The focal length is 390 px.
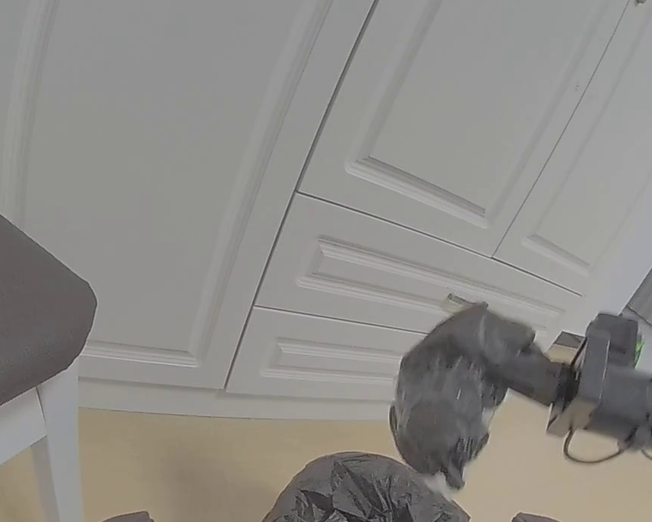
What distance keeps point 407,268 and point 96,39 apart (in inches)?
21.02

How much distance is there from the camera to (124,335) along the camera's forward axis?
0.532 meters

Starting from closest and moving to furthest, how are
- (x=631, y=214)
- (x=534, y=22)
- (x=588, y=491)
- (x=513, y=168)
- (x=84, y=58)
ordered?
1. (x=84, y=58)
2. (x=534, y=22)
3. (x=513, y=168)
4. (x=631, y=214)
5. (x=588, y=491)

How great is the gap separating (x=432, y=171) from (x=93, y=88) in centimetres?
45.3

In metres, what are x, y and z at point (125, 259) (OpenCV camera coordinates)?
(-0.262, -0.008, 0.483)

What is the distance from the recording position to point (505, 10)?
0.479 meters

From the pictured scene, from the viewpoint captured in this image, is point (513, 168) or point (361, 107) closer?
point (361, 107)

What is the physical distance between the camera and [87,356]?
0.526m

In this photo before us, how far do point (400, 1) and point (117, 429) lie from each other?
74.9cm

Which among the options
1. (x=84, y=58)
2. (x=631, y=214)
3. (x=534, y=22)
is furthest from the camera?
(x=631, y=214)

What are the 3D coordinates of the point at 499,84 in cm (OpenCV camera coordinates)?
(25.0, -26.5, 53.4)

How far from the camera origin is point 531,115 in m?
0.576

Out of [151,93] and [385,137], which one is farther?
[385,137]

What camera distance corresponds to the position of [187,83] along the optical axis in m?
0.414

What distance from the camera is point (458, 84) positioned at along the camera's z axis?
516 mm

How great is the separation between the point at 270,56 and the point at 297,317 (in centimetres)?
37.7

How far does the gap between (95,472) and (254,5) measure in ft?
2.150

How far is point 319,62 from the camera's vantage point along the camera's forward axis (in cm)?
45.0

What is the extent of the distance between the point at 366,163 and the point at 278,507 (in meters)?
0.433

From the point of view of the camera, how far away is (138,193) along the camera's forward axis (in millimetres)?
452

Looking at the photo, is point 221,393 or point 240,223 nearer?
point 240,223

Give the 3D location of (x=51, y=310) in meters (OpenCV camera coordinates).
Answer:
(-0.130, 0.019, 0.162)

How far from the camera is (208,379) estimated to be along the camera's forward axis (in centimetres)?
62.1
